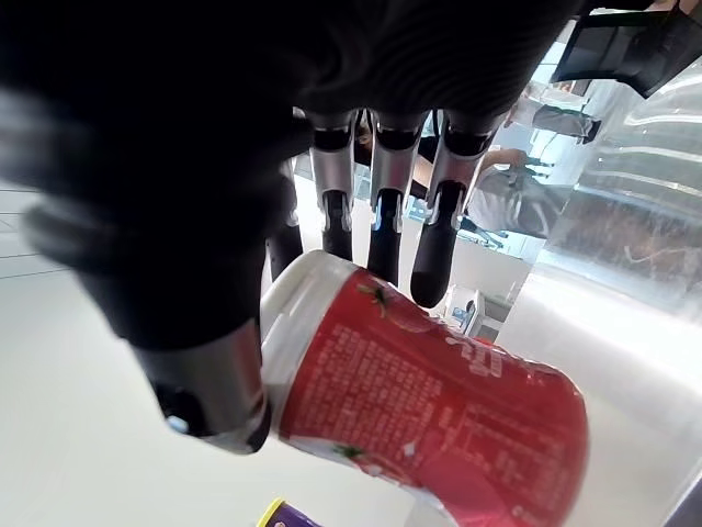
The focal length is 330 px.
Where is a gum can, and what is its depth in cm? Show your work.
Pixel: (439, 407)
Endpoints: (380, 478), (456, 326)
Size in pixels = sqrt((456 - 380)^2 + (478 - 326)^2) = 170 px
Actual size: about 5.1 cm
Depth = focal length * actual size / size in pixels = 330 * 5.1 / 170 = 9.9 cm
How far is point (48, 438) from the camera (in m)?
1.025
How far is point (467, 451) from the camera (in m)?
0.089
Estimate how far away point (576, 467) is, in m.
0.087
